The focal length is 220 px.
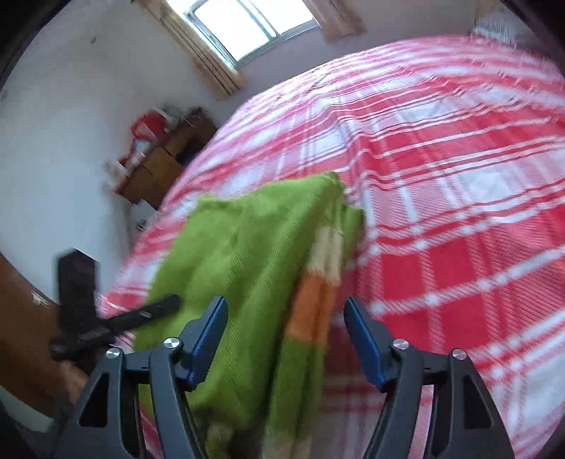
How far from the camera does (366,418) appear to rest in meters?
0.083

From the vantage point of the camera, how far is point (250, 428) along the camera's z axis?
0.100m

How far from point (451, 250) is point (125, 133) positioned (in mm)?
2574

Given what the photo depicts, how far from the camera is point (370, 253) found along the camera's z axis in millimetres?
144

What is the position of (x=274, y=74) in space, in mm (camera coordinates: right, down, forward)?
(-90, -1552, 1563)

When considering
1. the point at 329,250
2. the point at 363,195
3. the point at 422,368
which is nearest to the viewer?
the point at 422,368

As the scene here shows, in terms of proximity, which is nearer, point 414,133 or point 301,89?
point 414,133

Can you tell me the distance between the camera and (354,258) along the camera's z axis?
151 millimetres

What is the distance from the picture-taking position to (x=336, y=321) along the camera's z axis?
0.427ft

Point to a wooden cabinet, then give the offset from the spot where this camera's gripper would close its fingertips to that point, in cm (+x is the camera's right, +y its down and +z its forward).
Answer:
(159,165), offset (-99.1, -64.4, 130.5)

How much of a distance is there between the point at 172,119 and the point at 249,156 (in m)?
2.169

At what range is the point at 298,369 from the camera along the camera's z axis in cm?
10.2

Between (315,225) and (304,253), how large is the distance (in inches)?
0.87

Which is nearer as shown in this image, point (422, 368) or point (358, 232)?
point (422, 368)

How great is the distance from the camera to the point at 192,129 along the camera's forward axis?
1.775m

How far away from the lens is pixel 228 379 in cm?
10.8

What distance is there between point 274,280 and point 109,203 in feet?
6.863

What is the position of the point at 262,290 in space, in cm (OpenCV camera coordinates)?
(-1.3, 2.7, 12.2)
